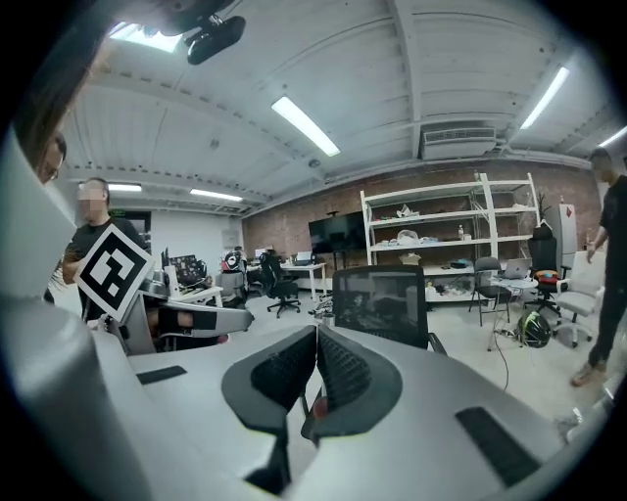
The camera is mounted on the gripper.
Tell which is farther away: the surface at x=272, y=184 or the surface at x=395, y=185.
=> The surface at x=272, y=184.
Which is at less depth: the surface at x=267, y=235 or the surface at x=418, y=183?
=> The surface at x=418, y=183.
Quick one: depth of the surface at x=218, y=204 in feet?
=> 14 feet.
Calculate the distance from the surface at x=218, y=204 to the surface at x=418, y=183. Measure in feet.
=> 19 feet.
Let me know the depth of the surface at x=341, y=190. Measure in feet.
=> 12 feet.
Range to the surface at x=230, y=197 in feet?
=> 12 feet.
